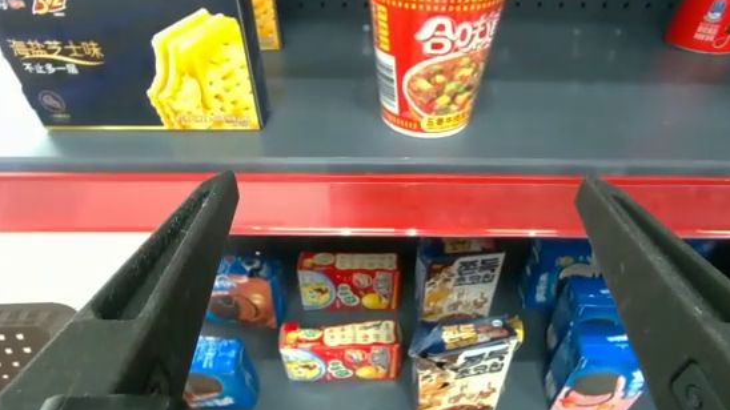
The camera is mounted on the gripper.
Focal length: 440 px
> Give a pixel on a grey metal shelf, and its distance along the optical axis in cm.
x=613, y=141, 30.1 cm
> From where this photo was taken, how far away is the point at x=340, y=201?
28.7 cm.
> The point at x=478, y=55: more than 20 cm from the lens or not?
Yes.
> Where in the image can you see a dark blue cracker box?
x=133, y=48
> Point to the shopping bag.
I don't see any shopping bag in this image.
